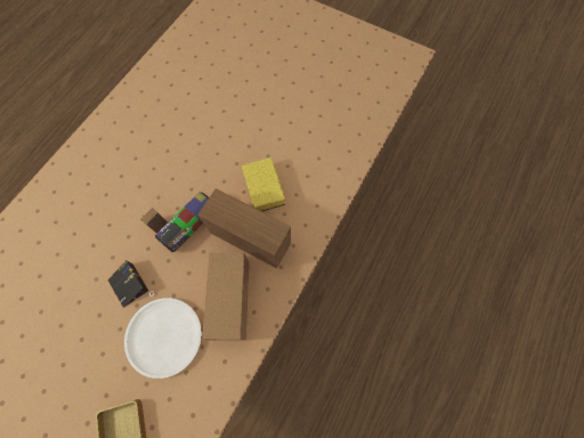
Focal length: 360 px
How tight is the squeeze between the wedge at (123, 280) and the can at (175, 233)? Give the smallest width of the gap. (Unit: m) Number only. 0.071
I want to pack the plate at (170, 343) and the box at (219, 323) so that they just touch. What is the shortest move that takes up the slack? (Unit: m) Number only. 0.019
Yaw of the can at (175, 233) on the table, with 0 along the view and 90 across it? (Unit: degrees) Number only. 40
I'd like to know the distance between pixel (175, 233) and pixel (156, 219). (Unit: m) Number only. 0.053
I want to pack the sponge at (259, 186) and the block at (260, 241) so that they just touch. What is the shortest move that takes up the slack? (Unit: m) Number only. 0.024
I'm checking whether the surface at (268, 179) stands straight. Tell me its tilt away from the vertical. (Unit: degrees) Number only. 90
